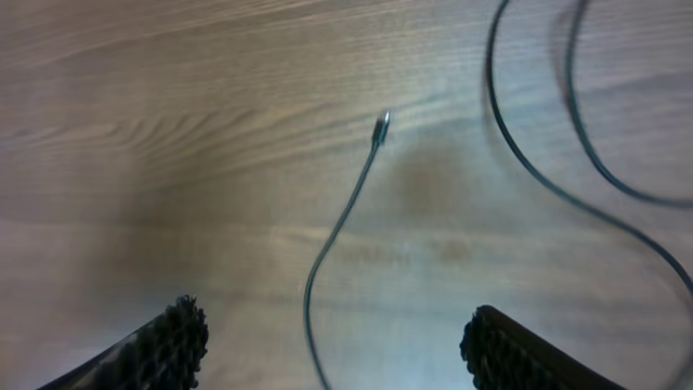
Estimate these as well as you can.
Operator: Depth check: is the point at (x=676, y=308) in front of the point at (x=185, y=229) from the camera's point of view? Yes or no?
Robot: Yes.
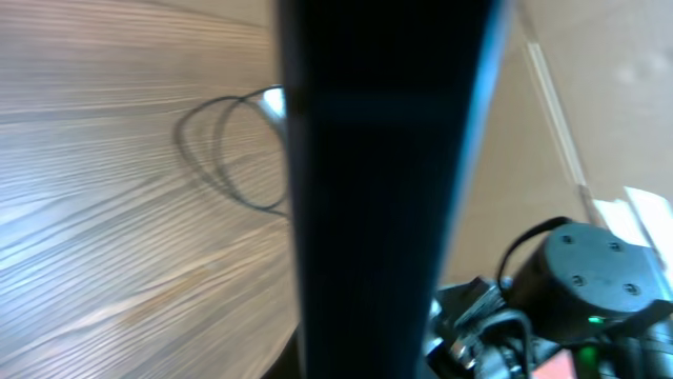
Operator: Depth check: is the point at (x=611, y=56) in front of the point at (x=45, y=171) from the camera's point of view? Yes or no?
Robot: No.
